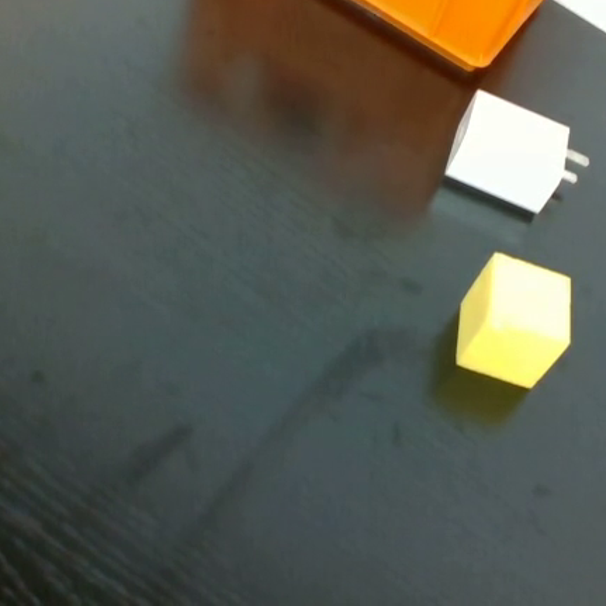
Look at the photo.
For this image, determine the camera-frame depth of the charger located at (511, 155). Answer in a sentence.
Seen from the camera, the charger located at (511, 155) lies at a depth of 0.422m.
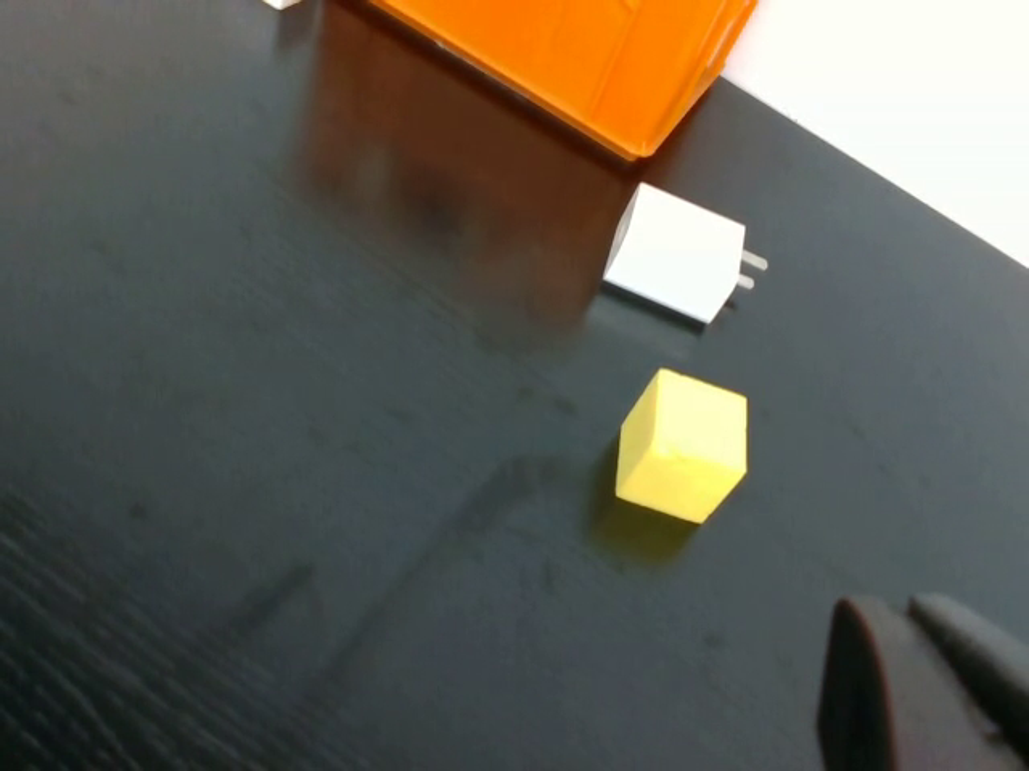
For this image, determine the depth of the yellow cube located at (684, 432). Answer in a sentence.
Seen from the camera, the yellow cube located at (684, 432) lies at a depth of 0.342m.
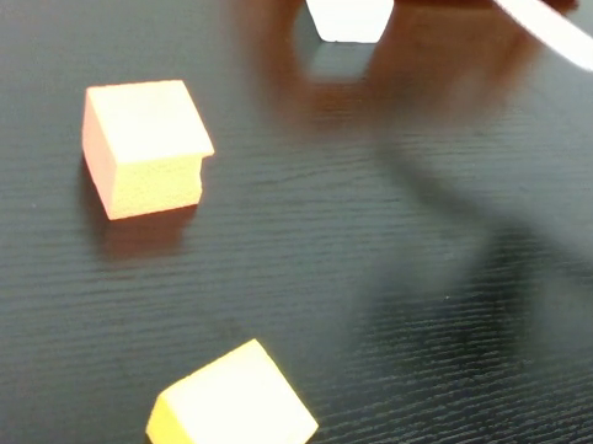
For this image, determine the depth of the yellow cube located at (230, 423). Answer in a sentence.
Seen from the camera, the yellow cube located at (230, 423) lies at a depth of 0.230m.
